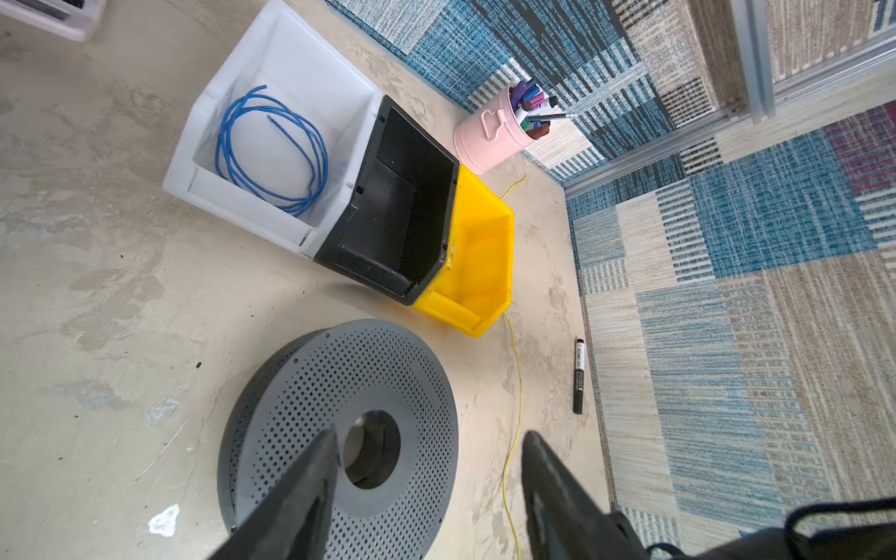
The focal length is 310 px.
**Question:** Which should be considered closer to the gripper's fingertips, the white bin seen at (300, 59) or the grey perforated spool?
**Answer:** the grey perforated spool

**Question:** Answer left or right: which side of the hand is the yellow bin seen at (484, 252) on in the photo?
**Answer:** right

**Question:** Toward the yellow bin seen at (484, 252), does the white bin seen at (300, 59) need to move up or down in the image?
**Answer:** down

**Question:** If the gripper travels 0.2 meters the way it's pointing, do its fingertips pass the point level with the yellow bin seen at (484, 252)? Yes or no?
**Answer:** no

